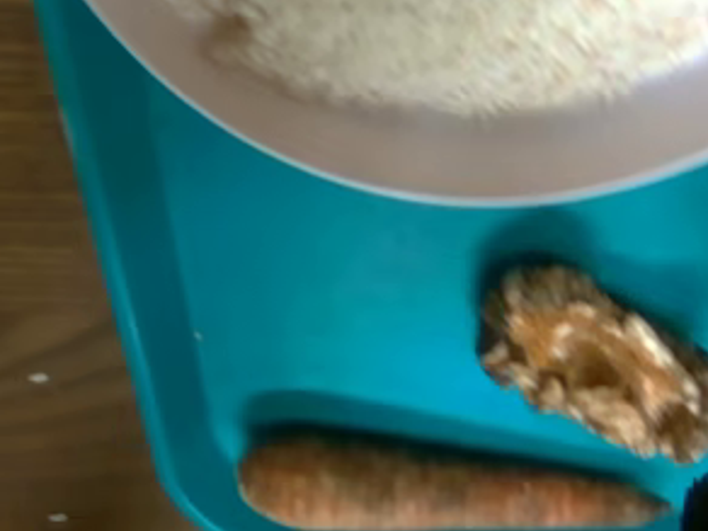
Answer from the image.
Input: how long the carrot located at (340, 483) in real life
(in centimetres)
Output: ~12.8 cm
Input: Let's figure out how wide the carrot located at (340, 483) is. (in centimetres)
Output: ~2.2 cm
Input: From the camera, how far is the carrot located at (340, 483)? (in centimetres)
Output: ~23.0 cm
